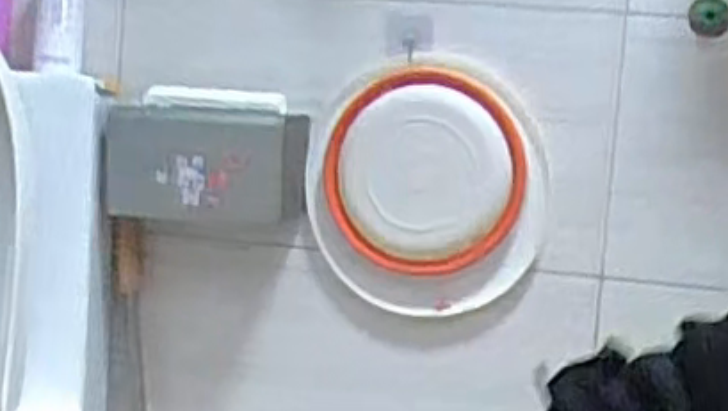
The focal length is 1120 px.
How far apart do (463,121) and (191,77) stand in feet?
1.32

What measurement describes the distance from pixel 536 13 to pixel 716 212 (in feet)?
0.99

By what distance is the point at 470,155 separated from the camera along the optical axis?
1.19 m

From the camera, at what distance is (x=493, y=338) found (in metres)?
1.30

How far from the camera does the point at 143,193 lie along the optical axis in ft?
3.94

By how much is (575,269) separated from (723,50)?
0.29m

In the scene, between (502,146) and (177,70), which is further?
(177,70)

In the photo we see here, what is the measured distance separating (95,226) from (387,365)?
377mm

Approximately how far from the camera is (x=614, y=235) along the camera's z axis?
1.23 meters

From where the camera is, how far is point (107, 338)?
127.8cm

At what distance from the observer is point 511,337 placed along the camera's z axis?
1296 mm

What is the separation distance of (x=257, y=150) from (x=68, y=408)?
1.148 feet

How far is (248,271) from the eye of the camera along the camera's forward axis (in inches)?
51.26

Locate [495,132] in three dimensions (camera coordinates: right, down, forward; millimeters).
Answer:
(141, -78, 1196)

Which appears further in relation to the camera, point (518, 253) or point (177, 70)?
point (177, 70)

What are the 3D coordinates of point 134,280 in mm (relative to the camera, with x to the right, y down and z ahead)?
(-262, 85, 1285)

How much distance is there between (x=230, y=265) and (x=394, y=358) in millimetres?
220

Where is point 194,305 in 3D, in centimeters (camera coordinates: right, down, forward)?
(-19.8, 11.7, 131.8)

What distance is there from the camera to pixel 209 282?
1.30 meters

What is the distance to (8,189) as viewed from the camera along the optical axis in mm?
1197

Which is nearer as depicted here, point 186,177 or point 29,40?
point 186,177
